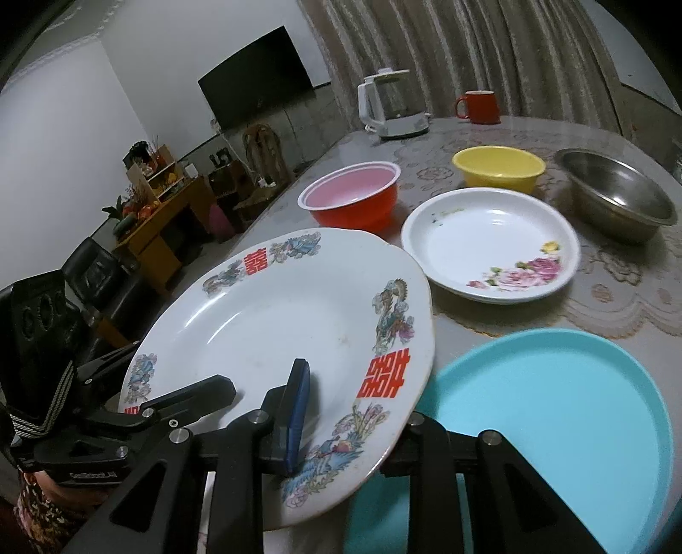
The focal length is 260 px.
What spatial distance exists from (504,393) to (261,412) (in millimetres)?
128

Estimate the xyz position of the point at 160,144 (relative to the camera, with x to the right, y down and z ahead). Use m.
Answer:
(-2.076, -1.825, 2.202)

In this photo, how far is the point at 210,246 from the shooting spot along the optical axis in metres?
2.648

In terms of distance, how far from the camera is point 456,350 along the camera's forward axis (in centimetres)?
15.4

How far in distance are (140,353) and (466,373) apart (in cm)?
21.6

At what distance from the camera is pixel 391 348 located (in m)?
0.102

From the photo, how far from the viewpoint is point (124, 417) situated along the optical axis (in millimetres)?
87

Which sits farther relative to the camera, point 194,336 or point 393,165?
point 393,165

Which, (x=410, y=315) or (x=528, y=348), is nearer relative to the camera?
(x=410, y=315)

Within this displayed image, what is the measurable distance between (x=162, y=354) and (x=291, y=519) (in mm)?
154

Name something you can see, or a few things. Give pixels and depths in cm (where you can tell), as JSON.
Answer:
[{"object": "table", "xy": [618, 298]}, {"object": "red bowl", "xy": [354, 209], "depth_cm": 23.4}]

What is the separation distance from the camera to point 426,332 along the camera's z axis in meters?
0.092

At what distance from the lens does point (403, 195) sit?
12.52 inches

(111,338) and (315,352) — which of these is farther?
(111,338)

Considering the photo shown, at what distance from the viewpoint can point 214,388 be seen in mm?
120

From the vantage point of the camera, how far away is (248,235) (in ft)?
1.294

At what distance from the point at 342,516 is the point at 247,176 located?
2666mm

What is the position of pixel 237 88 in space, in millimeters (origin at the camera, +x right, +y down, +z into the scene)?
(-830, -1776, 1587)
